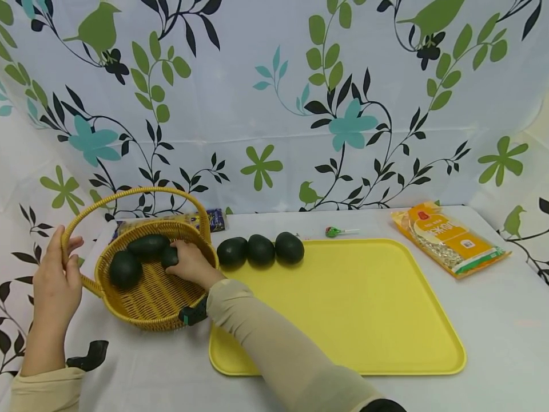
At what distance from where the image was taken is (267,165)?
0.665m

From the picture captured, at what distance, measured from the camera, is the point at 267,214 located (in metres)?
0.783

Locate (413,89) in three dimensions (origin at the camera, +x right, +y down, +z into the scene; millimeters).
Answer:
(275, -259, 574)

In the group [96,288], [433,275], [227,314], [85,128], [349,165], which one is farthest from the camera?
[349,165]

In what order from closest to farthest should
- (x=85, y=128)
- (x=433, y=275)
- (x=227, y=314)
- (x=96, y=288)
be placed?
(x=227, y=314) → (x=96, y=288) → (x=85, y=128) → (x=433, y=275)

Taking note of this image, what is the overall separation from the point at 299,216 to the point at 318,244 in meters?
0.132

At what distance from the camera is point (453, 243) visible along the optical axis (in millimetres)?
641

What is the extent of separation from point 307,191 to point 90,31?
0.572 m

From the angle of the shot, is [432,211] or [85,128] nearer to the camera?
[85,128]

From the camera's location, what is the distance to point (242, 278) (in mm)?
598

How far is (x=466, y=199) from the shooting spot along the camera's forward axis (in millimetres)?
798

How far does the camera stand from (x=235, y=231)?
28.27 inches

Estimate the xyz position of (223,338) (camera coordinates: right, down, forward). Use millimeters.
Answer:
(-93, 268, 496)

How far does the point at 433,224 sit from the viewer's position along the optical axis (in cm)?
69.2

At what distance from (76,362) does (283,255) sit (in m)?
0.406

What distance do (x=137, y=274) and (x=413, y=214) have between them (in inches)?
26.23

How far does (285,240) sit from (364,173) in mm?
281

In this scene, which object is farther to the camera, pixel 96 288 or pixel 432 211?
pixel 432 211

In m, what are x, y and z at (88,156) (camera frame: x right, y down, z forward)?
(-0.422, -0.125, 0.595)

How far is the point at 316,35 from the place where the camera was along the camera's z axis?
0.493m

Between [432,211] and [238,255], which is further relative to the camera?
[432,211]

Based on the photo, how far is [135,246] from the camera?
595 millimetres

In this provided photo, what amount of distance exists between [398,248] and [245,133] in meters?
0.457
